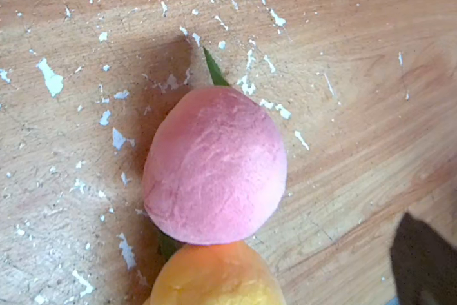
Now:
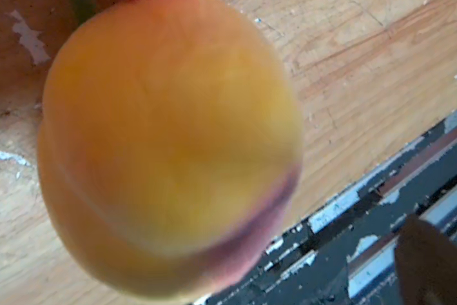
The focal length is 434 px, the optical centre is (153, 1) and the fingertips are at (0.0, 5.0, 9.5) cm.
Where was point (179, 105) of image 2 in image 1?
out of view
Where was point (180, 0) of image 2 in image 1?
[231, 250]
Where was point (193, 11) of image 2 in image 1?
[239, 258]
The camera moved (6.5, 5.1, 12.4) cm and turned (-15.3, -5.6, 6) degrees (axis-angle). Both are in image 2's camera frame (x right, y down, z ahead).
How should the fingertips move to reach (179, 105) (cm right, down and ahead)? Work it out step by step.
Same point in image 1: out of view, so can't triangulate
Estimated depth ≈ 9.8 cm
Right of the camera = (x - centre x) * depth / focal length = (179 - 153) * 9.8 / 434 = 0.6 cm
Down from the camera = (y - centre y) * depth / focal length = (105 - 1) * 9.8 / 434 = 2.3 cm
Offset = (right, down, depth) - fingertips = (0.6, 2.3, 9.8) - (0.0, 5.0, 9.5) = (0.6, -2.7, 0.3) cm
Would closing now pinch that exact spot? no
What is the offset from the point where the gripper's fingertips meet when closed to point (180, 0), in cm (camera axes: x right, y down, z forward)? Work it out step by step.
Same point in image 1: (231, 250)
Lens distortion: small, but non-square pixels can throw off triangulation
Estimated depth ≈ 11.6 cm
Right of the camera = (x - centre x) * depth / focal length = (180 - 153) * 11.6 / 434 = 0.7 cm
Down from the camera = (y - centre y) * depth / focal length = (0 - 1) * 11.6 / 434 = 0.0 cm
Offset = (right, down, depth) - fingertips = (0.7, 0.0, 11.6) - (0.0, 5.0, 9.5) = (0.7, -5.0, 2.1) cm
Would closing now pinch that exact spot? no
